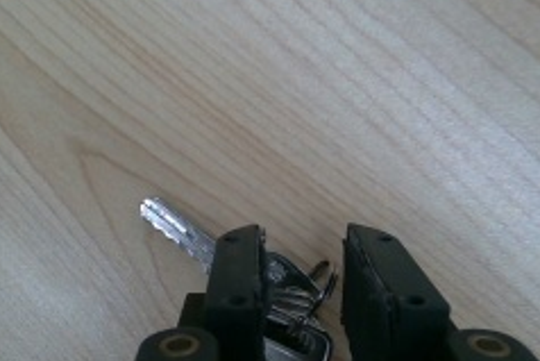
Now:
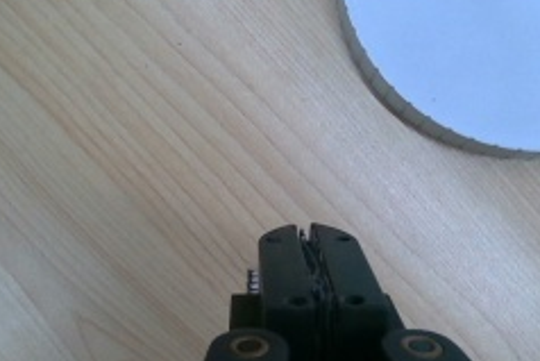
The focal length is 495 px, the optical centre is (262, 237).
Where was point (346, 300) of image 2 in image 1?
on the gripper
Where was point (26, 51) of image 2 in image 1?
out of view
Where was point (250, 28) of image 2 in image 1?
out of view
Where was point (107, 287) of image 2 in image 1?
[126, 91]
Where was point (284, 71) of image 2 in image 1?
out of view
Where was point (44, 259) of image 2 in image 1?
[18, 56]
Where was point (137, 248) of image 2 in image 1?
[173, 17]
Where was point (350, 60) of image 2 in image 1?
out of view
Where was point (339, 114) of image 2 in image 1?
out of view
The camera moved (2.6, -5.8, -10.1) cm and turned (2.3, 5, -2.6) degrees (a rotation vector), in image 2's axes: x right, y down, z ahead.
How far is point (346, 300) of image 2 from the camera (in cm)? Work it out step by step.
Same point in image 1: it moves with the camera, so can't triangulate
Estimated depth ≈ 8.4 cm
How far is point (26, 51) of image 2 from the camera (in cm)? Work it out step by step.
Same point in image 1: out of view, so can't triangulate
Estimated depth ≈ 23.4 cm
